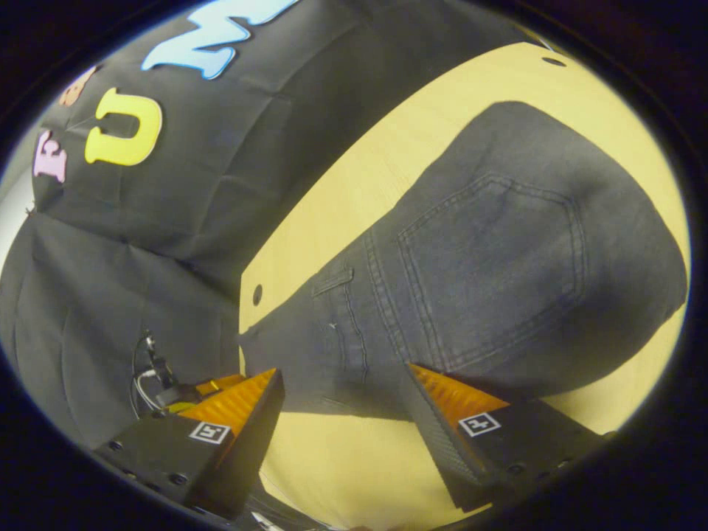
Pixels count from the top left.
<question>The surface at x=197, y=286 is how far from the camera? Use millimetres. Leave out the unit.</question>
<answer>854</answer>
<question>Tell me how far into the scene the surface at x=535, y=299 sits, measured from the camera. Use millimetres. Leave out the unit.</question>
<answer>92</answer>
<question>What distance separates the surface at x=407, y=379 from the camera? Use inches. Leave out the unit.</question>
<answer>5.2</answer>
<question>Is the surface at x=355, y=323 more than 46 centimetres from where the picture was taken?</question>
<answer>nope</answer>
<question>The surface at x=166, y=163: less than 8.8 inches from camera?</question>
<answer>nope</answer>
